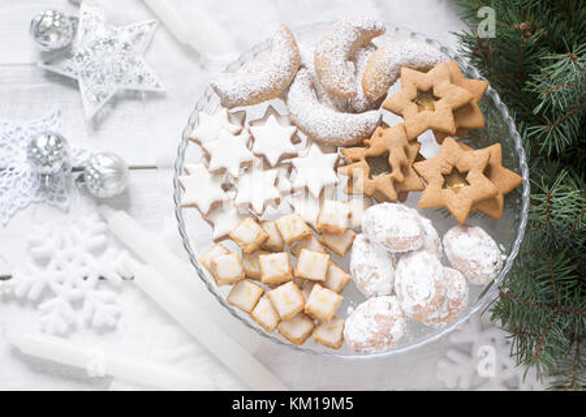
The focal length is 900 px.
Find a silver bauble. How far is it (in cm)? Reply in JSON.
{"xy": [106, 175], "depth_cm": 78.2}
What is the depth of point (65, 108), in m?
0.823
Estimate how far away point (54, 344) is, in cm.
78.6
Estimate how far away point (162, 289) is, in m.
0.789
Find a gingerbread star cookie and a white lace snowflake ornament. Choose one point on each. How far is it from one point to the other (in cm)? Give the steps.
Gingerbread star cookie: pixel (427, 100), depth ≈ 72.9 cm
White lace snowflake ornament: pixel (72, 275), depth ≈ 79.8 cm
Difference in the image plane ≈ 33.7 cm
Depth difference = 79.8 − 72.9 = 6.9 cm
Straight-line distance = √(difference in the image plane² + depth difference²) = √(33.7² + 6.9²) = 34.4 cm
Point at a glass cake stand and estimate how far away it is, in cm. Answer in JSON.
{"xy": [439, 218], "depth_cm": 75.9}
